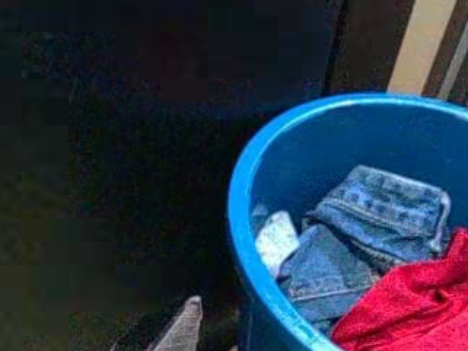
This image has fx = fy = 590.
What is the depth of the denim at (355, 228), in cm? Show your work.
Actual span ≈ 8.2 cm
Endpoints: (331, 193), (385, 271)
Span in pixels = √((385 - 331)² + (271 - 193)²) = 95 px
Distance from the camera = focal length · actual span / span in pixels = 590 · 8.2 / 95 = 50.9 cm
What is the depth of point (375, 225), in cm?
50.6
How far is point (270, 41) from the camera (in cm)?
39.8
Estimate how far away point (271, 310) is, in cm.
32.8
